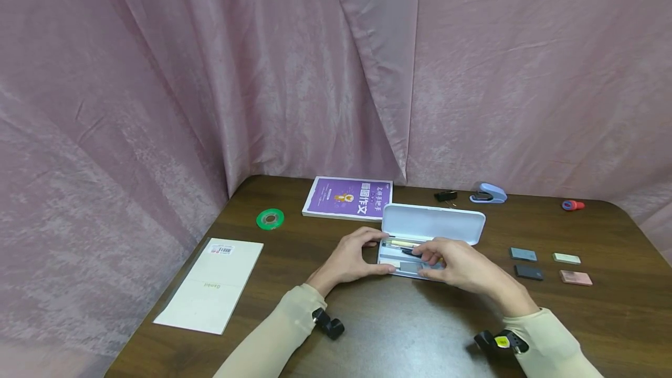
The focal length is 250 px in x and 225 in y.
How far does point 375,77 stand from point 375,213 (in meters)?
0.343

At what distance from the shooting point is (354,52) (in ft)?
1.523

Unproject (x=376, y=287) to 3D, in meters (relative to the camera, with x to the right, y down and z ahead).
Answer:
(0.074, 0.221, 0.506)

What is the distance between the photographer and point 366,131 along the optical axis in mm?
602

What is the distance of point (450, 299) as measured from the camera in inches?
19.09

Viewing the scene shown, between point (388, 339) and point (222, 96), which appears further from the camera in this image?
point (222, 96)

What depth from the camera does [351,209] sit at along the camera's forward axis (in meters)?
0.654

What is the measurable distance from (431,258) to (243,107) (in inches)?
20.97

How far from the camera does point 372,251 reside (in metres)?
0.575

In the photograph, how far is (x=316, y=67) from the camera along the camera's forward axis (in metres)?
0.506

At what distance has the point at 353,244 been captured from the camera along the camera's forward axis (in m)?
0.509

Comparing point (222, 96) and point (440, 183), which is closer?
point (222, 96)

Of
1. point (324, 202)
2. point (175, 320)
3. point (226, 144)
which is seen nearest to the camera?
point (175, 320)

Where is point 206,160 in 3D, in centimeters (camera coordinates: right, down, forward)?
(-33.3, -7.5, 63.5)

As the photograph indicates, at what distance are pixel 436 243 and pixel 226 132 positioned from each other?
1.698 feet

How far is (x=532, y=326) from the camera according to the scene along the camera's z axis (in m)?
0.334

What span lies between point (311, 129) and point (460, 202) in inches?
17.17

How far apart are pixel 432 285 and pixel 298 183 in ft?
1.574

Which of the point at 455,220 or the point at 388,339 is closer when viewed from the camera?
the point at 388,339

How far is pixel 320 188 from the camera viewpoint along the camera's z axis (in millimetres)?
718

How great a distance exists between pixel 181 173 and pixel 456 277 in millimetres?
595

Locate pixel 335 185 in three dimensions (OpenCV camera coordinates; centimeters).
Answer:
(-1.0, -0.7, 72.2)

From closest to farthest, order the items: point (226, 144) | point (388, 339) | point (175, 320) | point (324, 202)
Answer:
point (388, 339) → point (175, 320) → point (226, 144) → point (324, 202)
